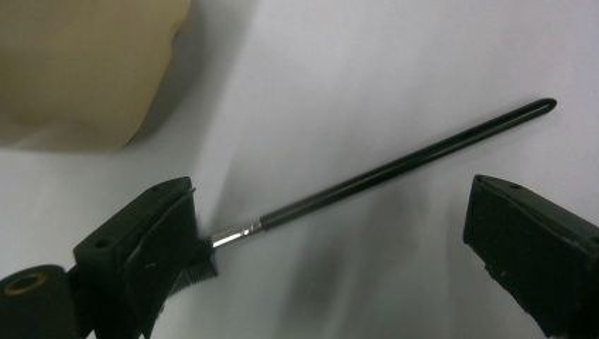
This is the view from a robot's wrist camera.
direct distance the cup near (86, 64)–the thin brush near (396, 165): 103 mm
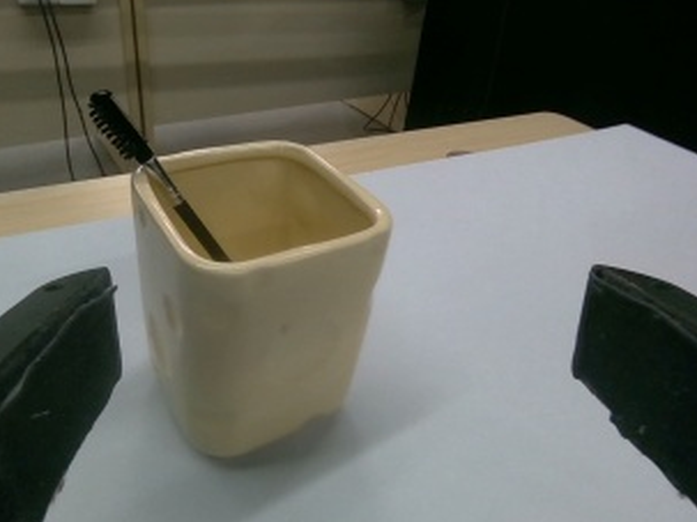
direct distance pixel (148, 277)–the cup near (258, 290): 64 mm
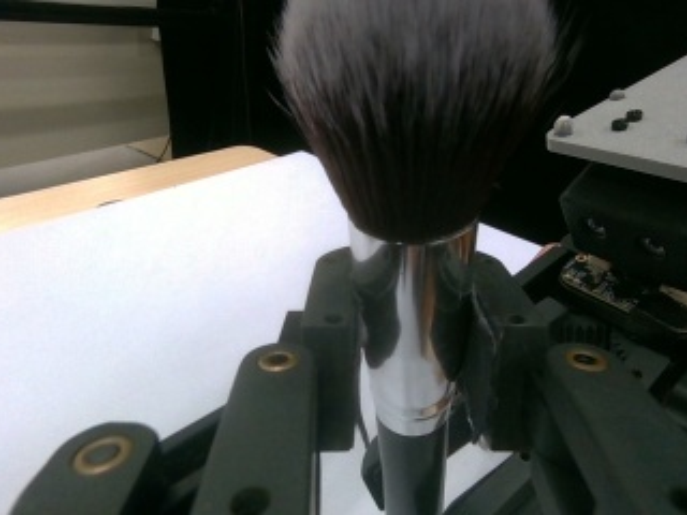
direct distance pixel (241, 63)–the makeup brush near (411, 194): 1435 mm
